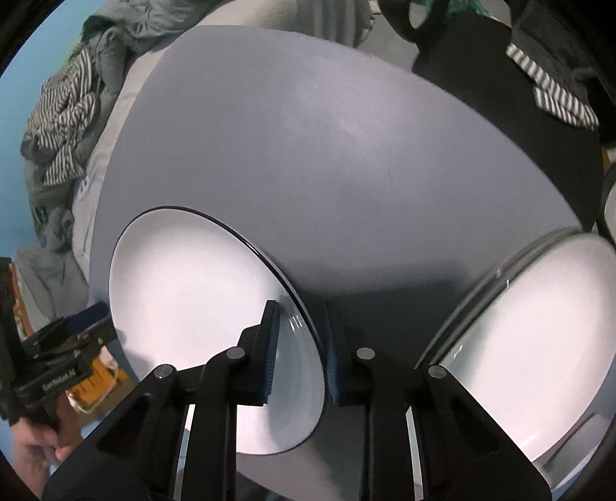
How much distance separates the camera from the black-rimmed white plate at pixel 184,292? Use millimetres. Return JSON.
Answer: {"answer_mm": 141}
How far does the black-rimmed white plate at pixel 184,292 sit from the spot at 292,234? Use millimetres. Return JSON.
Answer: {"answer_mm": 81}
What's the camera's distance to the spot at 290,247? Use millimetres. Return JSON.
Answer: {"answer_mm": 127}
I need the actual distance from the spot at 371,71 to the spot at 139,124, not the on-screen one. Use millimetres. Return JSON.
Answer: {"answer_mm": 189}
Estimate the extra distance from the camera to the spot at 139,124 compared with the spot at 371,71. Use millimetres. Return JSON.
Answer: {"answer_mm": 53}
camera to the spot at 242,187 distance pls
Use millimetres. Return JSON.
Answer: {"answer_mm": 131}
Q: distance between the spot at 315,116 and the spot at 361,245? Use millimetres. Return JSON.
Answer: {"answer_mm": 73}
